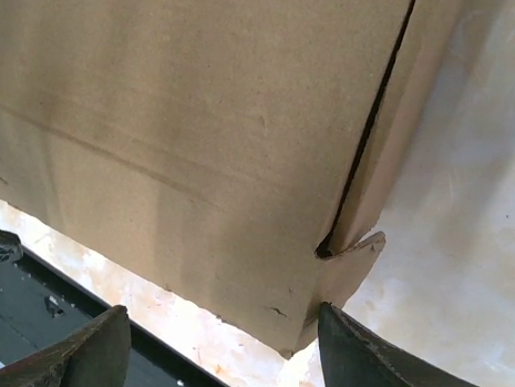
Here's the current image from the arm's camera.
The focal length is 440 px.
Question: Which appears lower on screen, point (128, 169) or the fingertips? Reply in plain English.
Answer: In the picture, the fingertips appear lower than point (128, 169).

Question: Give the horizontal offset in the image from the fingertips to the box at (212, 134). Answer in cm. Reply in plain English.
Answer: Looks like 0.4 centimeters left.

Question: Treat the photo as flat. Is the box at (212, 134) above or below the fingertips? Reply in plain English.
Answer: In the photo, the box at (212, 134) is above the fingertips.

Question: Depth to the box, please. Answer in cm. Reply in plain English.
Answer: About 13.7 centimeters.

